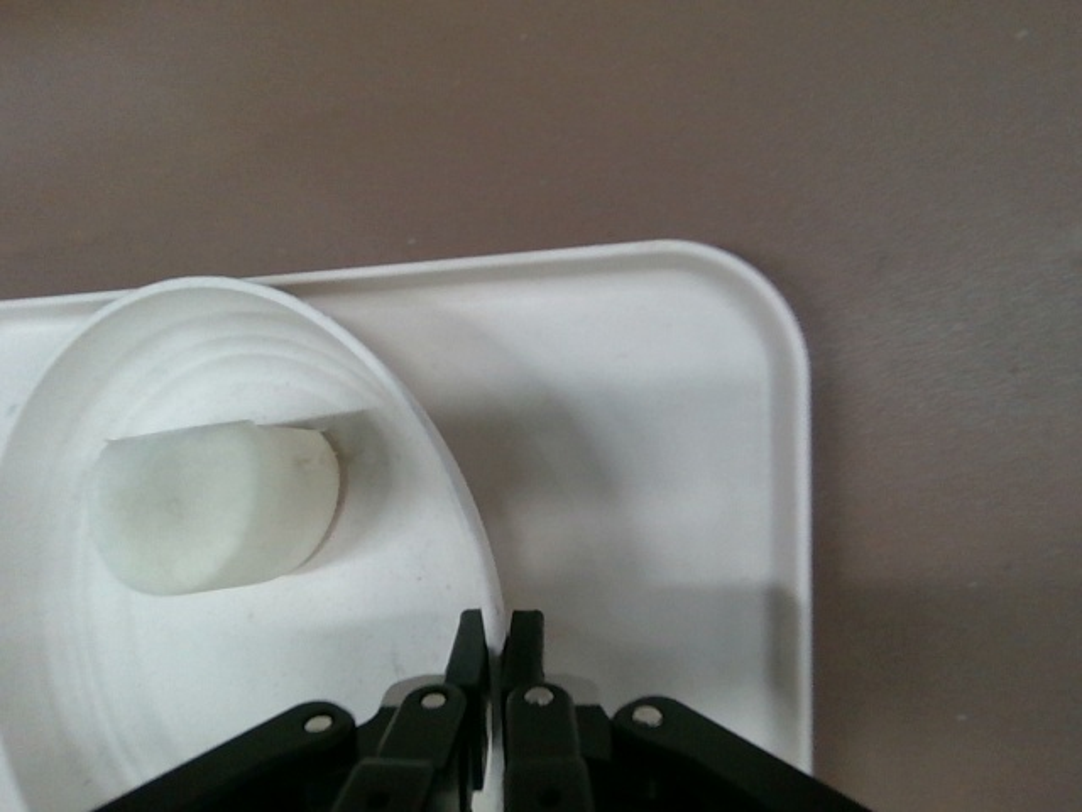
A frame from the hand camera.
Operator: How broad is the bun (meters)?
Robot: That'd be about 0.041 metres.
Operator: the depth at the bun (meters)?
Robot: About 0.155 metres from the camera.
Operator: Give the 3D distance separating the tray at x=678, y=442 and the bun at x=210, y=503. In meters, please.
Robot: 0.116 metres
